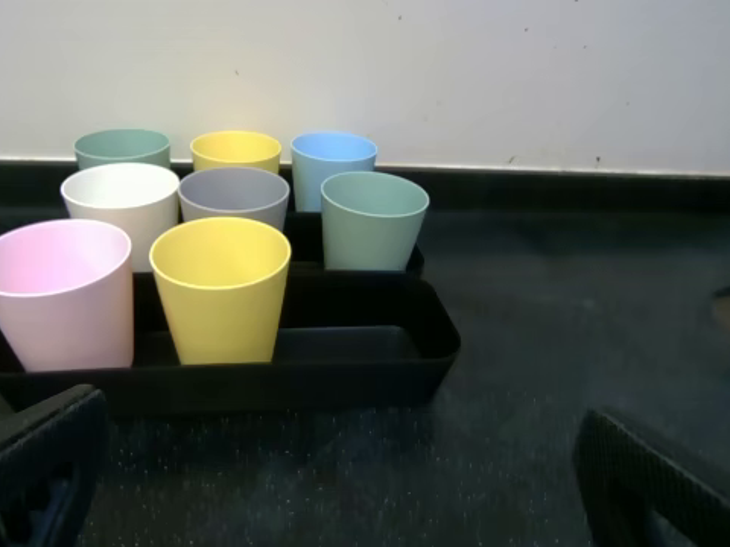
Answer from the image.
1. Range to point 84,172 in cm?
32.7 cm.
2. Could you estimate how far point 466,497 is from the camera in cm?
25.0 cm.
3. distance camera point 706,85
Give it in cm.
54.1 cm.
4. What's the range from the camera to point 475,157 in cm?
51.9 cm.
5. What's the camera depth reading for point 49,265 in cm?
25.8 cm.
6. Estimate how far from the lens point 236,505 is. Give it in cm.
22.9 cm.
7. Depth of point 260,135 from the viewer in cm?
41.2 cm.
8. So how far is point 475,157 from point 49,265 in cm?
40.5 cm.
